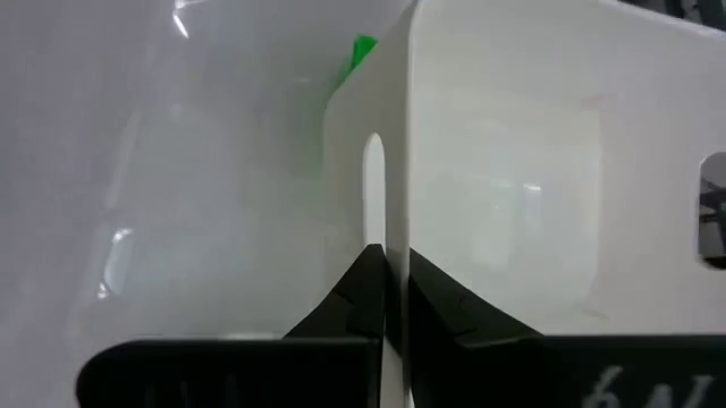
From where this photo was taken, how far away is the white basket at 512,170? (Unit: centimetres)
23.2 cm
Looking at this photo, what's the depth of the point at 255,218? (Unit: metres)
0.359 m
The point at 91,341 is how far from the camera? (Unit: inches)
11.0 in
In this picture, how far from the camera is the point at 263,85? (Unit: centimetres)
39.3 cm
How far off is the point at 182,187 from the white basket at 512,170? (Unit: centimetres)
27.4 cm
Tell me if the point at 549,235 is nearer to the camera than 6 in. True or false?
false
